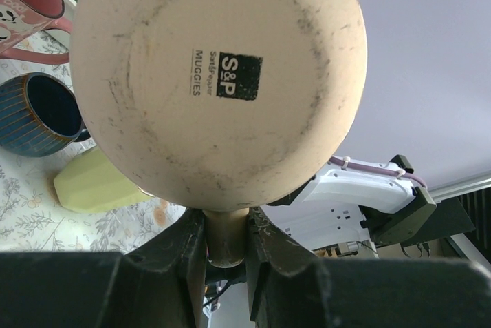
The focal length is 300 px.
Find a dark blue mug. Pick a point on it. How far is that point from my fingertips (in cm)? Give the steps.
Where the fingertips would meet: at (225, 203), depth ≈ 14.9 cm
Dark blue mug: at (34, 123), depth ≈ 28.5 cm
Forward = object depth - fingertip depth = 28.5 - 14.9 = 13.6 cm
Right of the fingertips ≈ -18.8 cm
Down from the fingertips ≈ -6.0 cm
Straight-line distance = √(forward² + right² + down²) = √(13.6² + (-18.8)² + (-6.0)²) = 24.0 cm
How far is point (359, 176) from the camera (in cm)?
40.0
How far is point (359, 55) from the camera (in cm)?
8.6
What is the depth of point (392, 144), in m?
0.783
